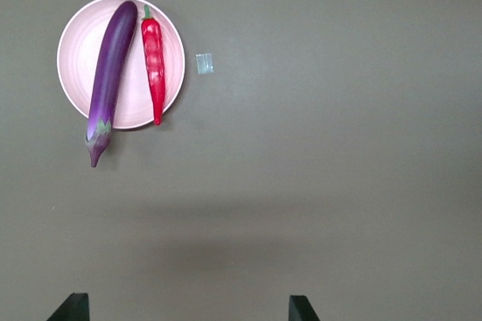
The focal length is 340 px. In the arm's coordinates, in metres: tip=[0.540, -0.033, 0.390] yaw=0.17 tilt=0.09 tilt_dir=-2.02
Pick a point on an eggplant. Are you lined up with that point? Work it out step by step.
Eggplant: at (118, 34)
Going straight down, the gripper lands at: (217, 173)
Error right in the image: about -0.142 m
Error up in the image: about 0.213 m
Image right, in the arm's axes = (cos(yaw), sin(yaw)) = (cos(0.17), sin(0.17)) = (0.986, 0.169)
Image up, in the arm's axes = (-sin(yaw), cos(yaw)) = (-0.169, 0.986)
Move = error right * image right + error up * image up = -0.142 * (0.986, 0.169) + 0.213 * (-0.169, 0.986) = (-0.176, 0.186) m
Goal = tip + move = (0.540, -0.033) + (-0.176, 0.186) = (0.364, 0.153) m
Length of the move = sqrt((-0.176)^2 + 0.186^2) = 0.256 m
Lined up (within 0.02 m)? 0.256 >= 0.02, so no
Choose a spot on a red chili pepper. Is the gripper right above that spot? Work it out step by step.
Red chili pepper: at (151, 33)
Going straight down, the gripper lands at: (217, 173)
Error right in the image: about -0.094 m
Error up in the image: about 0.215 m
Image right, in the arm's axes = (cos(yaw), sin(yaw)) = (cos(0.17), sin(0.17)) = (0.986, 0.169)
Image up, in the arm's axes = (-sin(yaw), cos(yaw)) = (-0.169, 0.986)
Move = error right * image right + error up * image up = -0.094 * (0.986, 0.169) + 0.215 * (-0.169, 0.986) = (-0.129, 0.196) m
Goal = tip + move = (0.540, -0.033) + (-0.129, 0.196) = (0.411, 0.163) m
Length of the move = sqrt((-0.129)^2 + 0.196^2) = 0.235 m
Lined up (within 0.02 m)? 0.235 >= 0.02, so no
